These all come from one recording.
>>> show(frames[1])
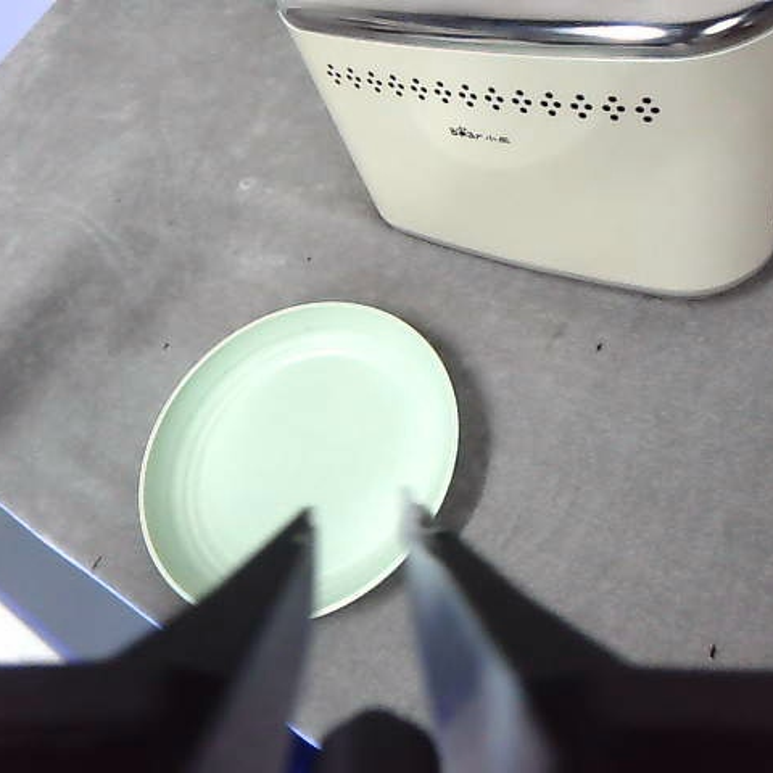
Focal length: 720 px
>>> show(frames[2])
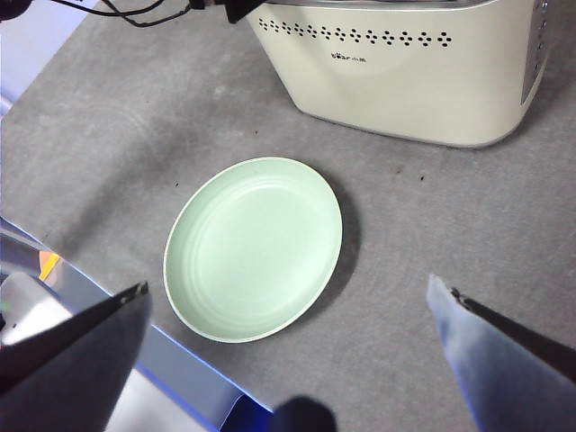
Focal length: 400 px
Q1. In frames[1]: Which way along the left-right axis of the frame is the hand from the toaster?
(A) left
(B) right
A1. A

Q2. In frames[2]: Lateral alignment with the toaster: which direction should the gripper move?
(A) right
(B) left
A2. A

